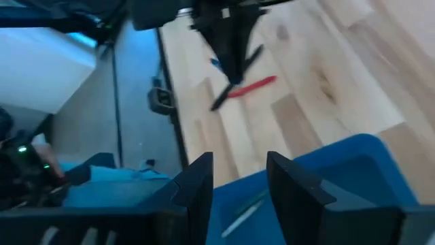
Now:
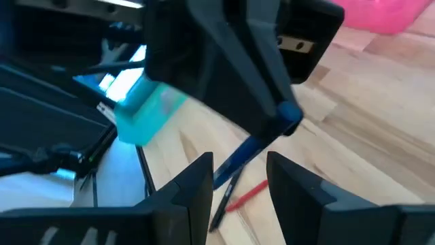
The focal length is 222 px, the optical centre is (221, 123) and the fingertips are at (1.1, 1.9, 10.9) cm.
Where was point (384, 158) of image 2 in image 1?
[390, 76]
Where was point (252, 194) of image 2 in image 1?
[255, 86]
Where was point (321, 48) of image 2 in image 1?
out of view
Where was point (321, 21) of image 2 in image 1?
out of view
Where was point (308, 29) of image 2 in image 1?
out of view
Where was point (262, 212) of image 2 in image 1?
[258, 104]
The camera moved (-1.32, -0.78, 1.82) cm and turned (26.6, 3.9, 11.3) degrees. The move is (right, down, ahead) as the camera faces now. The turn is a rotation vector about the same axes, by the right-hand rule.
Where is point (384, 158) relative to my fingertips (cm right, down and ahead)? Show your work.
Same point in image 1: (390, 76)
Lens distortion: small
With the camera's turn undone = (390, 76) rotated by (-26.6, -3.9, -11.3) degrees = (363, 151)
Shift in x = 363 - 384 = -21 px
Pixels from centre = 363 - 221 = 142 px
Depth = (focal length * move right - pixels from centre * move ahead) / shift = (222 * (-1.32) - 142 * 1.82) / (-21) = (-293.04 - 258.44) / (-21) = -551.48 / (-21) = 26.3 cm
Right of the camera ~ 19.6 cm
Down from the camera ~ 4.2 cm
Offset = (right, down, depth) - fingertips = (19.6, 4.2, 26.3) - (1.1, 1.9, 10.9) = (18.5, 2.3, 15.4) cm
Is that point where the fingertips would close? no
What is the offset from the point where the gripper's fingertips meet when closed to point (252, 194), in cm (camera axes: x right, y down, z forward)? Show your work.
Same point in image 1: (255, 86)
Lens distortion: small
With the camera's turn undone = (255, 86) rotated by (-26.6, -3.9, -11.3) degrees = (243, 186)
Shift in x = 243 - 252 = -9 px, too small to triangulate
Depth by eye ~ 33.8 cm
Right of the camera = (x - centre x) * depth / focal length = (252 - 221) * 33.8 / 222 = 4.7 cm
Down from the camera = (y - centre y) * depth / focal length = (194 - 123) * 33.8 / 222 = 10.8 cm
Offset = (right, down, depth) - fingertips = (4.7, 10.8, 33.8) - (1.1, 1.9, 10.9) = (3.6, 8.9, 22.9) cm
Is that point where the fingertips would close? no
